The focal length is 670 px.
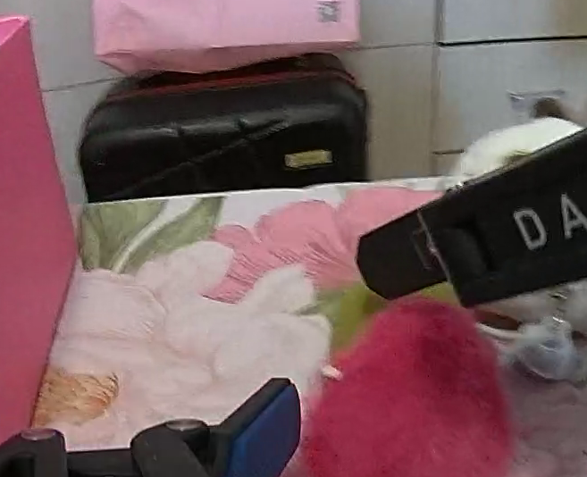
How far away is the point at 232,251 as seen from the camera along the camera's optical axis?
0.292 meters

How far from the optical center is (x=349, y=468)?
16.2 cm

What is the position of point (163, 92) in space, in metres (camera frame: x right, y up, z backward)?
(-0.163, 0.174, -0.790)

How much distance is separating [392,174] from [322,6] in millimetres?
385

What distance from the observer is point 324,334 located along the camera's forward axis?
24.4 centimetres

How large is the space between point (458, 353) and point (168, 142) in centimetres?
62.8

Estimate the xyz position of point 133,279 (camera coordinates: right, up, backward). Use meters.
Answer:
(-0.069, -0.017, -0.280)

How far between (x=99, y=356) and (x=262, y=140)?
0.533m

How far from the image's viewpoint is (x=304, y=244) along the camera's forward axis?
29.1cm

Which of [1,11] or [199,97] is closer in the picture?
[199,97]

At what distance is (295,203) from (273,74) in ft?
1.741

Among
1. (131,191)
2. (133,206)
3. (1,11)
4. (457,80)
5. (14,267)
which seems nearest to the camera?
(14,267)

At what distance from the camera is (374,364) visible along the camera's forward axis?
6.54 inches

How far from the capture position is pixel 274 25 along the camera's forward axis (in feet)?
2.452

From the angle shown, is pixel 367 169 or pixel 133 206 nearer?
pixel 133 206

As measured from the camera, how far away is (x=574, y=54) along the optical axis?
3.214 ft

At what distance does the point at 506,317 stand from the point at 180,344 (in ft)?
0.389

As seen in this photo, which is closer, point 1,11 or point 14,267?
point 14,267

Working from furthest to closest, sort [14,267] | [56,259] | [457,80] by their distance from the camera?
[457,80], [56,259], [14,267]

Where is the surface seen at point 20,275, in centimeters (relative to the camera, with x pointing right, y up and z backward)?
(-9.9, -1.3, -22.5)

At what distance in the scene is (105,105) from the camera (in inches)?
30.90

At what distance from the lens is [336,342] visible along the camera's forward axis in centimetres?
23.2
